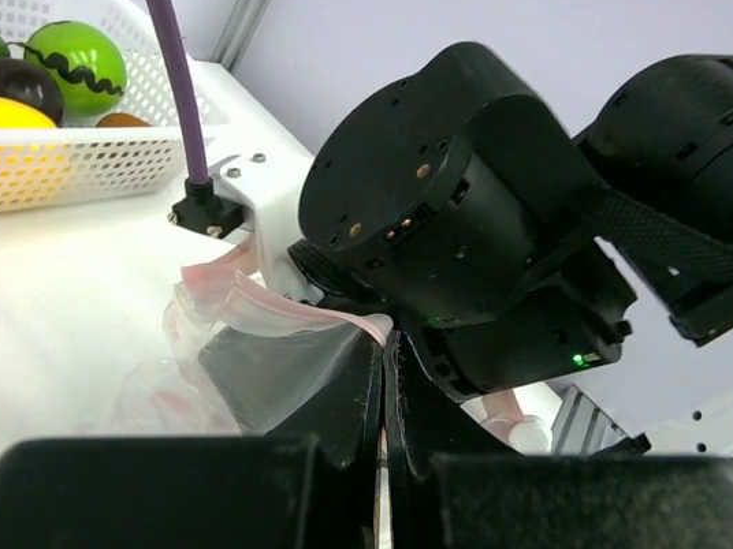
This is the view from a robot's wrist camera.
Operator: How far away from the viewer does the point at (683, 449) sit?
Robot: It's about 34.9 centimeters away.
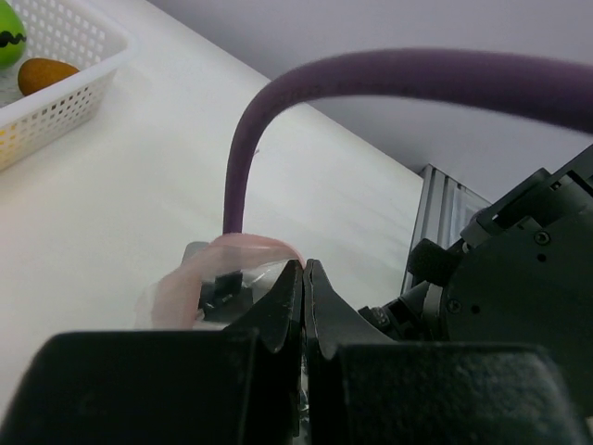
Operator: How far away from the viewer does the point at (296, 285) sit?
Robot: It's about 11.5 centimeters away.
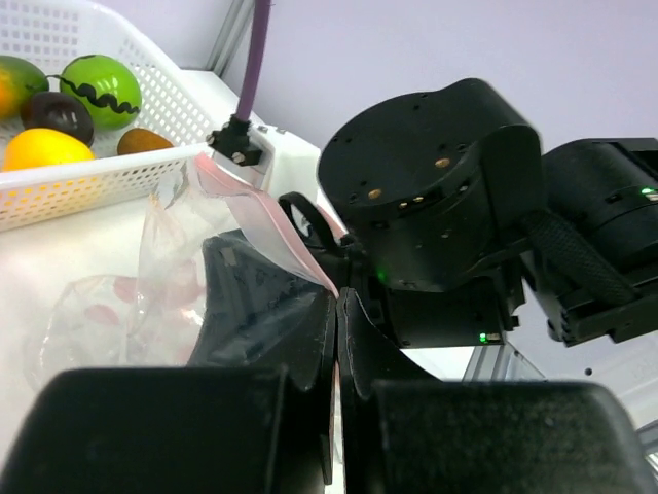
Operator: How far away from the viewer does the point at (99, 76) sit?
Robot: It's about 43.4 centimeters away.
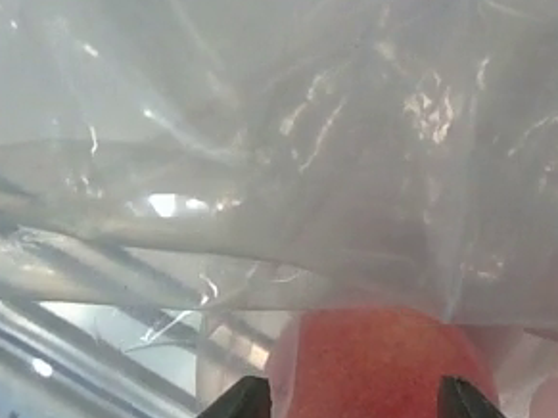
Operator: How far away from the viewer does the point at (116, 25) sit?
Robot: It's about 23.6 centimeters away.
